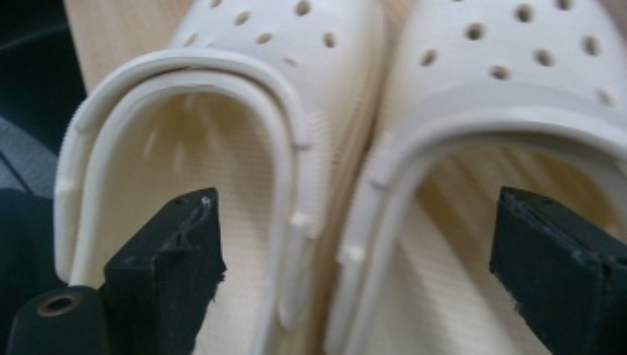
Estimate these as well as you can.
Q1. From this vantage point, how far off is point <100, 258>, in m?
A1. 0.150 metres

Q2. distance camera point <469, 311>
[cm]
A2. 17.4 centimetres

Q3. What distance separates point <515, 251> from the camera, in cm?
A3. 9.0 centimetres

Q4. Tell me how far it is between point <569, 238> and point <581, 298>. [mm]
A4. 12 millimetres

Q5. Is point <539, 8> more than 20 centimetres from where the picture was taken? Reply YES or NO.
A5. NO

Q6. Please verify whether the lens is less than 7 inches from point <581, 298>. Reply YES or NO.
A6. YES

